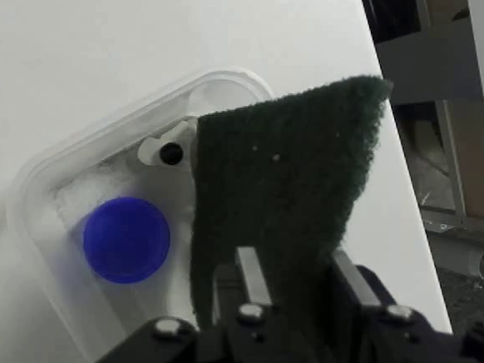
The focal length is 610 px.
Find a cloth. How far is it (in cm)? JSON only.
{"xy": [279, 167], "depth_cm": 17.0}
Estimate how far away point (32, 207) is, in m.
0.268
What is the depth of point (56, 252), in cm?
27.3
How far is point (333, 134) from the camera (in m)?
0.149
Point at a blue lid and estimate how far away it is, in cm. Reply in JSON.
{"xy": [128, 239], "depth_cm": 26.9}
